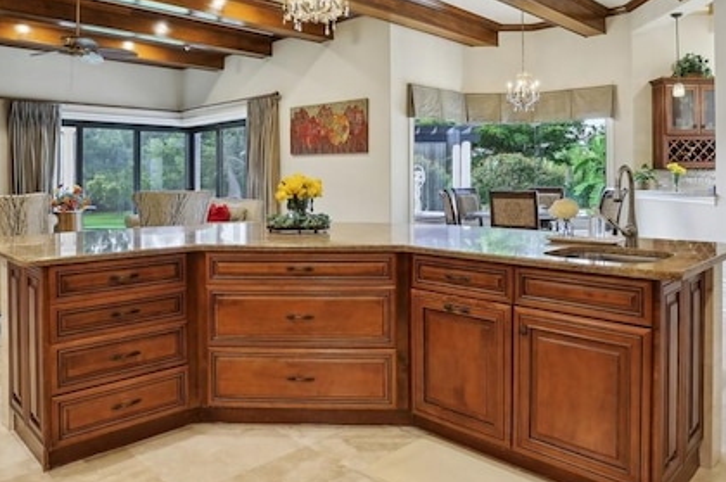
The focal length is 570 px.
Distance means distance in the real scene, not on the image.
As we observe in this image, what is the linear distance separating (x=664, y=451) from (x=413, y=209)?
554 centimetres

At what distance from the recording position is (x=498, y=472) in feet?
8.02

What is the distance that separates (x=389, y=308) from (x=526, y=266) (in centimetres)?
74

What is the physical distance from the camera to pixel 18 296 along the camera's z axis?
2.68m

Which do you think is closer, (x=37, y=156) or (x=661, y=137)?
(x=661, y=137)

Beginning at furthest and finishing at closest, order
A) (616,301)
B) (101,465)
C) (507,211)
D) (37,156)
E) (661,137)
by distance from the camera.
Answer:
(37,156) → (661,137) → (507,211) → (101,465) → (616,301)

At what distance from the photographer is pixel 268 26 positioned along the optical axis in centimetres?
682

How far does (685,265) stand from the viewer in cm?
207

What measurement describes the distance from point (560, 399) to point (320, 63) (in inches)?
253

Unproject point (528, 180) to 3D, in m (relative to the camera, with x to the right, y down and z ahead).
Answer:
(2.38, -0.89, 8.27)

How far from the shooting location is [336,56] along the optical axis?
297 inches

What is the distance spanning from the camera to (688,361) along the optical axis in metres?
2.27

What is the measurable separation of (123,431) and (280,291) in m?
0.94

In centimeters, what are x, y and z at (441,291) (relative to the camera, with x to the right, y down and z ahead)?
(35, 22, 262)

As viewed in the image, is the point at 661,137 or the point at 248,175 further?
the point at 248,175

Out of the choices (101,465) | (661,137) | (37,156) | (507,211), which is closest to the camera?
(101,465)

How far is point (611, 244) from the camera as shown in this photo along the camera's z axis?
2507 millimetres

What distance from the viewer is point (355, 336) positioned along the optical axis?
2.81 m

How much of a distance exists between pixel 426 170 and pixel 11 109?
20.8 feet

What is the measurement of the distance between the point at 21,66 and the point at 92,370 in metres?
8.09

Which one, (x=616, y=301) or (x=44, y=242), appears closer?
(x=616, y=301)

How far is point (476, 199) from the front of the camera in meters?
6.94

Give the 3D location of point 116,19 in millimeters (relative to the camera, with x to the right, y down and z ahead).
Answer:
(-3151, -2834, 7102)
